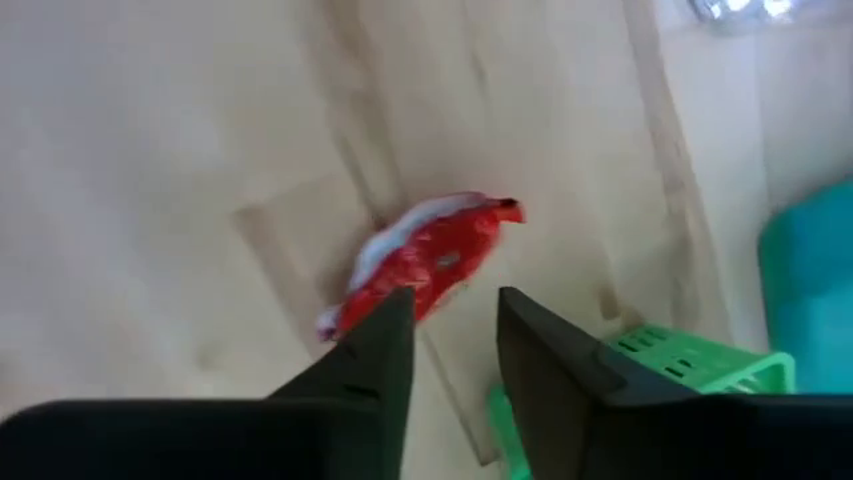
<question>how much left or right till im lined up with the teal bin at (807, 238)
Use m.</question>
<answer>Right by 0.159 meters.</answer>
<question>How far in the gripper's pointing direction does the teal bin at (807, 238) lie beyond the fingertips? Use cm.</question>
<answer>8.3 centimeters.</answer>
